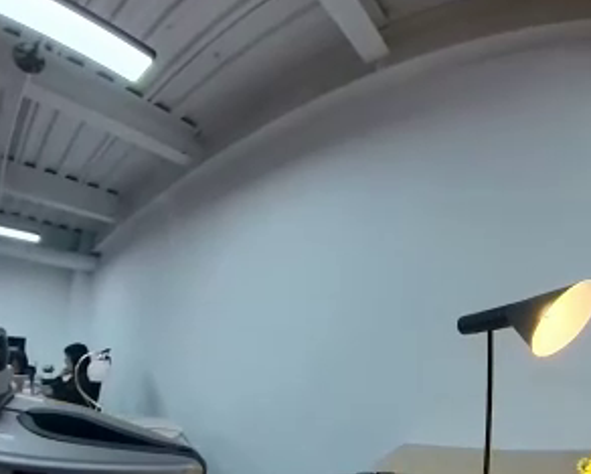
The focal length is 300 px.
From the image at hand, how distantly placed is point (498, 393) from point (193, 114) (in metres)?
2.69

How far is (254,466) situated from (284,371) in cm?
61.5

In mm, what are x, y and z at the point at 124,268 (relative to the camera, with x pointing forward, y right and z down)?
(3297, -1863, 259)

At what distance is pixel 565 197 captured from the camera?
34.49 inches

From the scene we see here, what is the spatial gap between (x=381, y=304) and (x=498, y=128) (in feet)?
3.01

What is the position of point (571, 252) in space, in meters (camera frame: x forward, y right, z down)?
(0.803, 0.939, -0.008)

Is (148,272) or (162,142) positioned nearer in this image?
(162,142)

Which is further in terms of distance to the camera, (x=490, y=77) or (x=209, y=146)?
(x=209, y=146)

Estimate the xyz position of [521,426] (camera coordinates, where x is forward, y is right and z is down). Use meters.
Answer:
(0.700, 0.744, 0.606)

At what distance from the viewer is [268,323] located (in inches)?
63.89

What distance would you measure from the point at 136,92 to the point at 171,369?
204.4cm

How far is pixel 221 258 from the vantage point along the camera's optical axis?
2.07m

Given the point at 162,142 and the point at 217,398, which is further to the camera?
the point at 162,142

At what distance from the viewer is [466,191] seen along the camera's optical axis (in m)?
1.14

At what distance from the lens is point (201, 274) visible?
7.169 ft

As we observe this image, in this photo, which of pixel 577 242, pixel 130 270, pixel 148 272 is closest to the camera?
pixel 577 242

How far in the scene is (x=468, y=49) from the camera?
1311mm

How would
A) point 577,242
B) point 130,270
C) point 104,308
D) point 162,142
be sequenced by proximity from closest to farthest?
point 577,242
point 162,142
point 130,270
point 104,308

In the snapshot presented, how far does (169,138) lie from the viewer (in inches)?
95.49

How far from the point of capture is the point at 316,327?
4.610 ft

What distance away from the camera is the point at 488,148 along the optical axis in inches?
44.86

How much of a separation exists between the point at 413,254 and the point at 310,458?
1071mm

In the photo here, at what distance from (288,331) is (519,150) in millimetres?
1340
